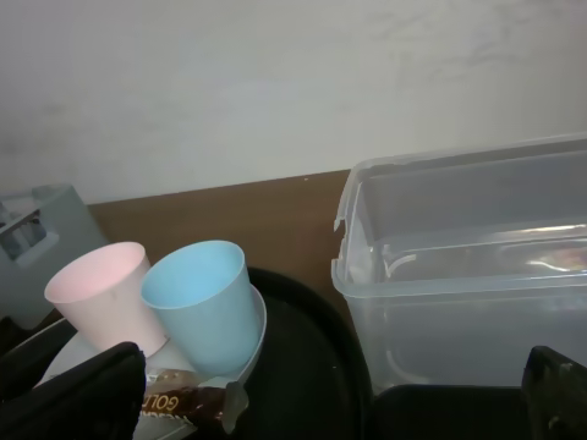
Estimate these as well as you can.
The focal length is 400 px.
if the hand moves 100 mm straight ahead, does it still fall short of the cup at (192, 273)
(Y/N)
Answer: Y.
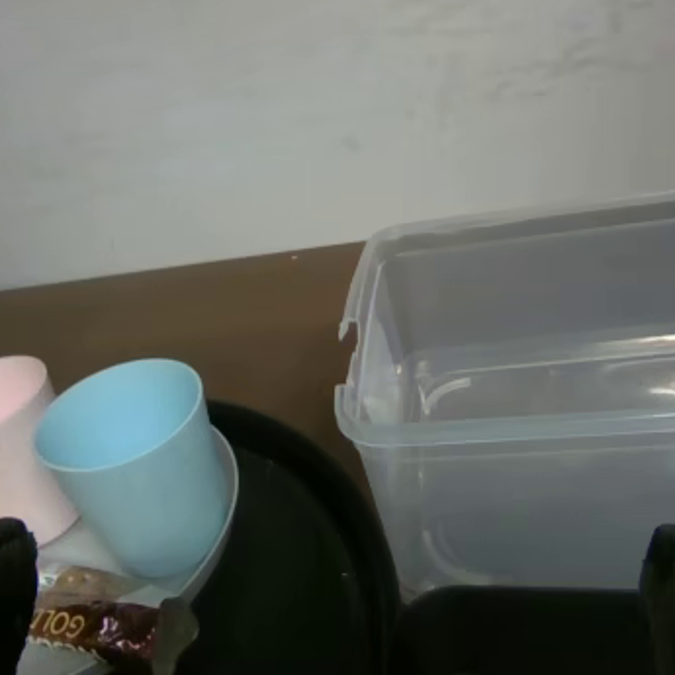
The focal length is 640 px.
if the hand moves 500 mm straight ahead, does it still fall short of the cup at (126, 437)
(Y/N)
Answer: N.
